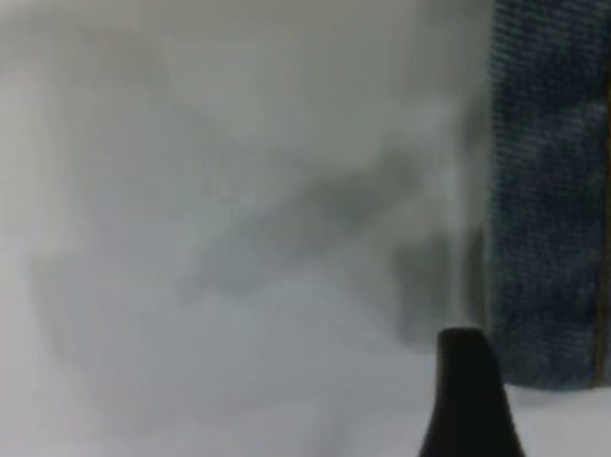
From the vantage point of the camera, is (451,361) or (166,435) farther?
(166,435)

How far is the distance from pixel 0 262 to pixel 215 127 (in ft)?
0.182

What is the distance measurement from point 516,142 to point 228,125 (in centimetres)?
5.3

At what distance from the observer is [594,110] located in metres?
0.129

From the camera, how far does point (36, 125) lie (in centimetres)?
14.7

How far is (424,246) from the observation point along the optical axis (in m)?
0.151

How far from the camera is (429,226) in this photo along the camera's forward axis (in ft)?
0.490

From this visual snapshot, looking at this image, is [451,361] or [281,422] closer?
[451,361]

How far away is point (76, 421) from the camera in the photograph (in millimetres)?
181

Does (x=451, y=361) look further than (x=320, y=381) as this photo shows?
No

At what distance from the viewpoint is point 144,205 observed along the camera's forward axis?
6.03 inches

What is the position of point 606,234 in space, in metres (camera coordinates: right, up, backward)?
(0.054, -0.001, -0.136)

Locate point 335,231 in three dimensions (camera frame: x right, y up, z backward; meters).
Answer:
(0.006, -0.001, -0.152)

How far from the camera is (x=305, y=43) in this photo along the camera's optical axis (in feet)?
0.443

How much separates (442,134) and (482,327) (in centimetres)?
4.3

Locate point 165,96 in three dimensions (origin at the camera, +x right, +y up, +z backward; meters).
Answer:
(-0.026, 0.024, -0.142)

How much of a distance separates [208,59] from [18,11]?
0.110ft

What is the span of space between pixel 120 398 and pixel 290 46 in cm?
9.1

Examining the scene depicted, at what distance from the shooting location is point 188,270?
0.159 meters

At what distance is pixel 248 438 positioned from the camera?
0.585ft

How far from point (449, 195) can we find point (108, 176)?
6.6 cm
